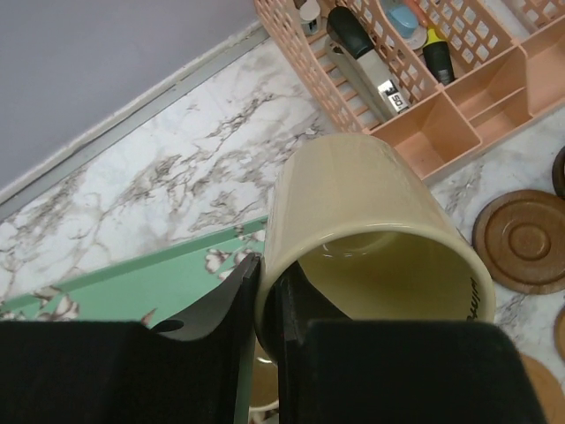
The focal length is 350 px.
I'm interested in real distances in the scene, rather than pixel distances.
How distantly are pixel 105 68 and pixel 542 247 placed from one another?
0.530 meters

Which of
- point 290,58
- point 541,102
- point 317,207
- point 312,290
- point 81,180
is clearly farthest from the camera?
point 81,180

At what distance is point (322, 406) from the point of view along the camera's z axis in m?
0.029

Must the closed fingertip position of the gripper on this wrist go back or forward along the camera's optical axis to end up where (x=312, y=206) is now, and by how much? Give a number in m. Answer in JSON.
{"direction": "back", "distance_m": 0.027}

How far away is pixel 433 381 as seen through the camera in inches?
1.19

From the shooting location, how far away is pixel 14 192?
1.580 ft

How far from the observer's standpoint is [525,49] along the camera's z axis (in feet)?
1.091

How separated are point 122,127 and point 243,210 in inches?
8.53

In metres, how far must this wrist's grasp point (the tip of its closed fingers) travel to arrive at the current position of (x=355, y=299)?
0.055

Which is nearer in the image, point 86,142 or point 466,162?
point 466,162

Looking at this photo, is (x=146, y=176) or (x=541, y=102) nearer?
(x=541, y=102)

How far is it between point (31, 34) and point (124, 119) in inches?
6.06

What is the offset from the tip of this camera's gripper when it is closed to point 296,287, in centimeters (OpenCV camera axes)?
(1.0, 0.2, -4.9)

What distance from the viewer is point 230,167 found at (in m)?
0.434

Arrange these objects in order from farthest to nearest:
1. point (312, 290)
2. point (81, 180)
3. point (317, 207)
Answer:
point (81, 180) → point (317, 207) → point (312, 290)

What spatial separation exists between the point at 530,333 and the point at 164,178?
0.450m

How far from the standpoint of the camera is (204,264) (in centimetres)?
41.3

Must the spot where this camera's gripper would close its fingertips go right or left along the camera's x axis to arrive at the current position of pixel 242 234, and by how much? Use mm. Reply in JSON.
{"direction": "left", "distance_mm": 44}

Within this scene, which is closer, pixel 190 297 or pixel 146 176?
pixel 190 297

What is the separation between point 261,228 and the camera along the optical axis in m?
0.407

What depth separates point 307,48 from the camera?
342mm

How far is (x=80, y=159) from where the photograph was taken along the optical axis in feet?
1.562

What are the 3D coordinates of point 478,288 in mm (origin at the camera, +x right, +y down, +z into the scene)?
(65, 24, 115)

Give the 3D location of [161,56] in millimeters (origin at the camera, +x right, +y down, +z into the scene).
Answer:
(-161, -206, 444)

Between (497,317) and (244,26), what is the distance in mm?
473

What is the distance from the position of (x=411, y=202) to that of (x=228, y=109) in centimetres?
37.8

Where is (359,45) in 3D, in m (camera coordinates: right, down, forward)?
(0.080, -0.184, 0.371)
